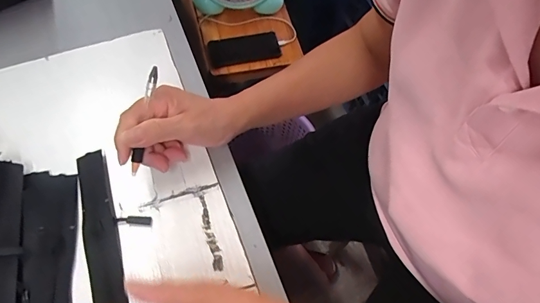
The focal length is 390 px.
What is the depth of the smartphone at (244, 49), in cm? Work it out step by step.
Opposite edges: (207, 55), (278, 43)
Actual span parallel to the image plane ≈ 17.3 cm
Apparent span = √((278 - 207)² + (55 - 43)²) = 72 px
Distance from the camera = focal length × actual span / apparent span = 390 × 17.3 / 72 = 93.7 cm
